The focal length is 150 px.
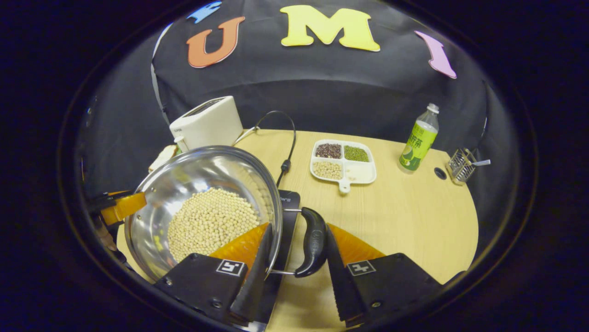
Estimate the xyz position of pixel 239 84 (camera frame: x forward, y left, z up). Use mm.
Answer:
(478, 228, 396)

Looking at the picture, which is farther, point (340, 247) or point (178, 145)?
point (178, 145)

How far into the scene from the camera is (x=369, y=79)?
0.388 m

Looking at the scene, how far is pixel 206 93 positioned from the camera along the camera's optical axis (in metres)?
0.490

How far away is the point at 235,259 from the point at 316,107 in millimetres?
573

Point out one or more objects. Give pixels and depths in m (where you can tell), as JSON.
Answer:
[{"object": "small wire basket", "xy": [460, 167]}, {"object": "green bottle", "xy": [418, 140], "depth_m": 0.247}, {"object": "black induction cooktop", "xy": [287, 205], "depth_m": 0.219}, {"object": "wooden table", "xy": [405, 221], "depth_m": 0.221}]

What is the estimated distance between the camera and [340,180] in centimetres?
29.8

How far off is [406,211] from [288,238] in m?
0.249

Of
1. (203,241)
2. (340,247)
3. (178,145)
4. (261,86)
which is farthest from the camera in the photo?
(261,86)

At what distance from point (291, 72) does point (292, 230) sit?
0.555 meters

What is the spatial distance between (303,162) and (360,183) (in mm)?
149

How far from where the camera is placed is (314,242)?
4.30 inches

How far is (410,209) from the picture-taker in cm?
23.8

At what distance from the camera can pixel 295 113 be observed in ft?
1.819

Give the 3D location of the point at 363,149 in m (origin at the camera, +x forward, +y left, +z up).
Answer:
(0.383, -0.192, 0.066)

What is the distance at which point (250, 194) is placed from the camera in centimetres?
20.7

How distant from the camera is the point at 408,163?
0.299m

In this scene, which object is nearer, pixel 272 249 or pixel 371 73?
pixel 272 249
